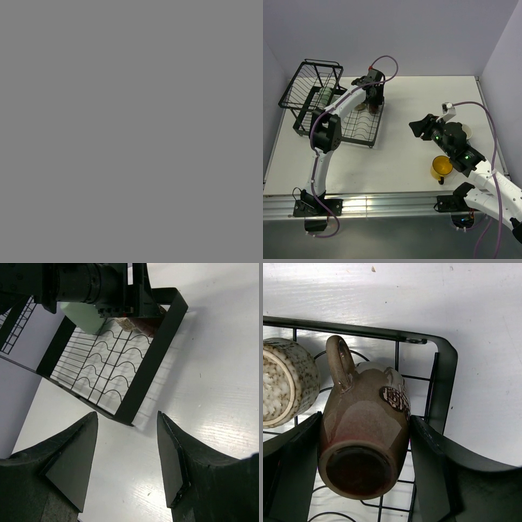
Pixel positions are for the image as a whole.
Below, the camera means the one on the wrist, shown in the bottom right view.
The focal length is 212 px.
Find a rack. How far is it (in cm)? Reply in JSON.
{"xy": [445, 384], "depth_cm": 16.2}
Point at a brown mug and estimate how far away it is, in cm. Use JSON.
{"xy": [363, 441], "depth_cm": 10.5}
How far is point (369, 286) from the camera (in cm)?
19.1
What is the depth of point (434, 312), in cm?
19.3
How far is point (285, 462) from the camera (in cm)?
8.5
